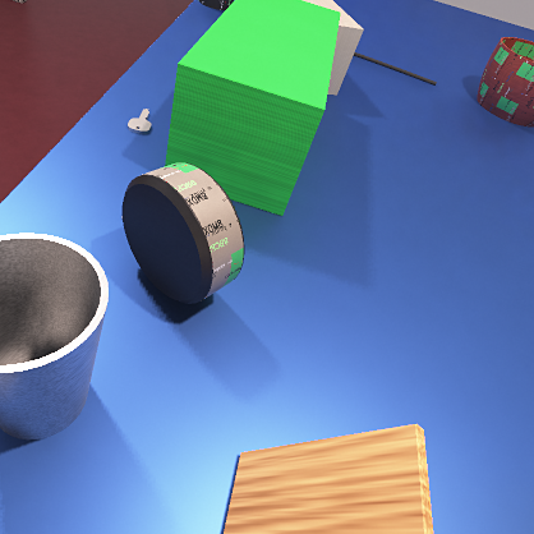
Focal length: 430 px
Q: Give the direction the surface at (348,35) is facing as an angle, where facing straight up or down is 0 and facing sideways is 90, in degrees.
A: 89°.
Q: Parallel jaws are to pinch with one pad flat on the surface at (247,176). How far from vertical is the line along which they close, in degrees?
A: 90°.
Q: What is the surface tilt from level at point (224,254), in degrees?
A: 66°.
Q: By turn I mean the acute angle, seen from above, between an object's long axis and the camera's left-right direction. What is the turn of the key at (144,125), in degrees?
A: 88°.
